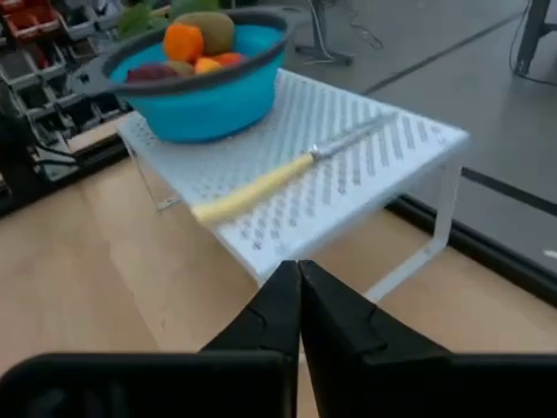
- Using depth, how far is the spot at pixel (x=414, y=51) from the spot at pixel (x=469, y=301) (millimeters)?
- 3190 mm
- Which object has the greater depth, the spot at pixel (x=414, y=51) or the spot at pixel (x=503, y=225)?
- The spot at pixel (x=414, y=51)
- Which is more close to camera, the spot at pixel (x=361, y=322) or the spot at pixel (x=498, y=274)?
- The spot at pixel (x=361, y=322)
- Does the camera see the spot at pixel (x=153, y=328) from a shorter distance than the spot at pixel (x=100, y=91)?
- No
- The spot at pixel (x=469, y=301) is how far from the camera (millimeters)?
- 360 mm
